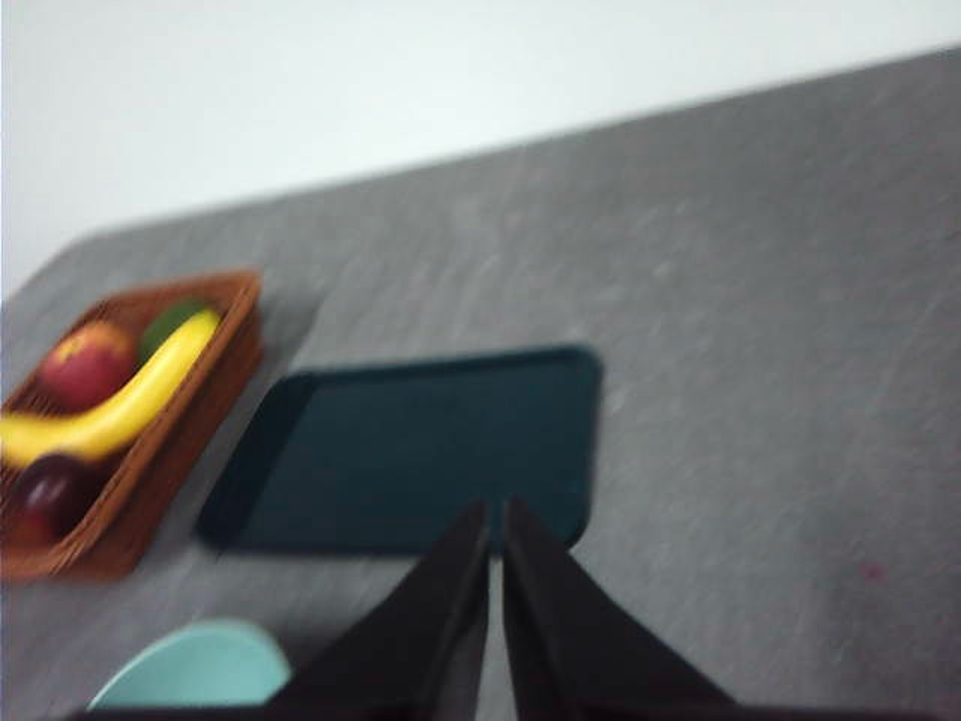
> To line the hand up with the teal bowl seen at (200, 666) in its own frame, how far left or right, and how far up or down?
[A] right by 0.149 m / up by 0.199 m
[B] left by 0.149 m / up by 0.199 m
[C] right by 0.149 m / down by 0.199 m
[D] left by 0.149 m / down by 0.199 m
[D] left by 0.149 m / down by 0.199 m
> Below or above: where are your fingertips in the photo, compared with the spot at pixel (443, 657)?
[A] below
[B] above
[B] above
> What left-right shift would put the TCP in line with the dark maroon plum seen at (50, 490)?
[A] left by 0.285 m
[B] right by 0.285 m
[A] left by 0.285 m
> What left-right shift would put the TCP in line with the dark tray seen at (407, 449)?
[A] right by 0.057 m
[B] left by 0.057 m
[B] left by 0.057 m
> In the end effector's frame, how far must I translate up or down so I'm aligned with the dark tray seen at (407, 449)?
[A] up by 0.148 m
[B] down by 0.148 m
[B] down by 0.148 m
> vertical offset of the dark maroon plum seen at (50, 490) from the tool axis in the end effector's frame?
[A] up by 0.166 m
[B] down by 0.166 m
[B] down by 0.166 m
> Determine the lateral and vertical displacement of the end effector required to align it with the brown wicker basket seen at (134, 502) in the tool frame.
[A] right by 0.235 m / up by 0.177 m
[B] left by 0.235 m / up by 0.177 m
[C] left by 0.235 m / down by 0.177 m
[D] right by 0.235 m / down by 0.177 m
[C] left by 0.235 m / down by 0.177 m
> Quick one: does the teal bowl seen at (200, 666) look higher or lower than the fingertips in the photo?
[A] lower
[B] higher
[A] lower
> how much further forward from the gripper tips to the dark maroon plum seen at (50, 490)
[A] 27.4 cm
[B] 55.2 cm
[A] 27.4 cm
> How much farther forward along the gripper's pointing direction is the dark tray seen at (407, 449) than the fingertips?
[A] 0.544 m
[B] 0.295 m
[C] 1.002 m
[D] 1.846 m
[B] 0.295 m
